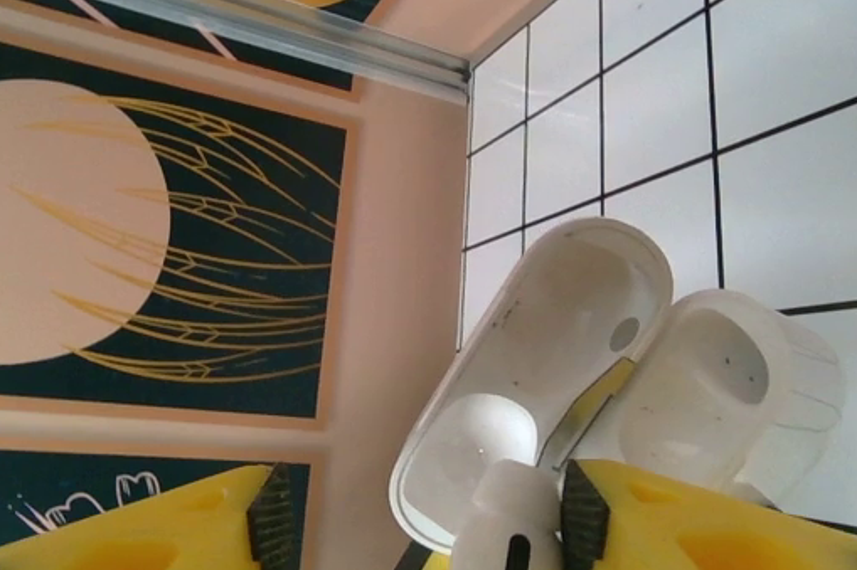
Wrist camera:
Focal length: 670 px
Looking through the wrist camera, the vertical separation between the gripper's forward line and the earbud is 13 mm down.
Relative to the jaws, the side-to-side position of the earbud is 13 mm right.
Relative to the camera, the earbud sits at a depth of 101 mm.
